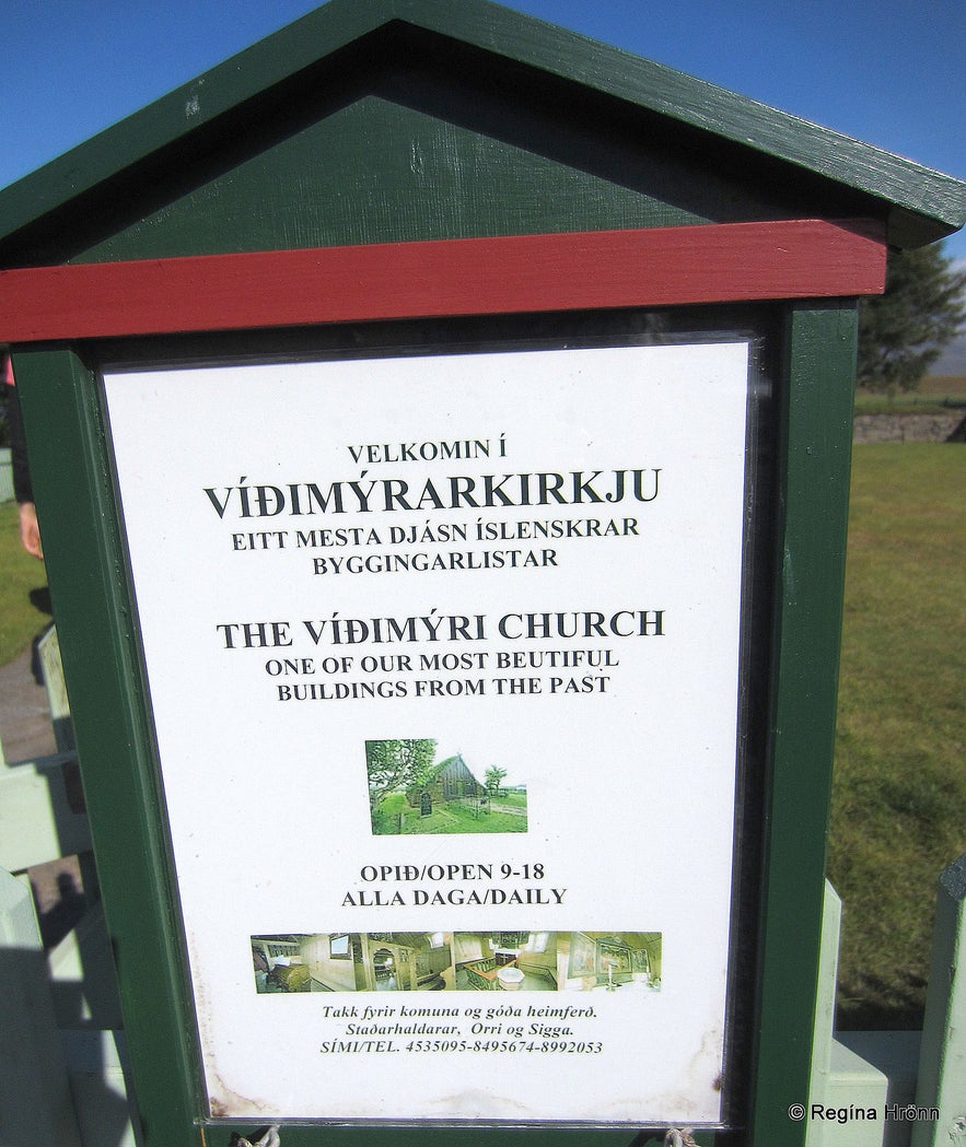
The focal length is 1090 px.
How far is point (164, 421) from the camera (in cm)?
55.3
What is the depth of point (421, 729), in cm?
57.5
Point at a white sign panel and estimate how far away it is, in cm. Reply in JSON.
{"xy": [450, 722], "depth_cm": 57.3}
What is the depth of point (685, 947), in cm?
59.1
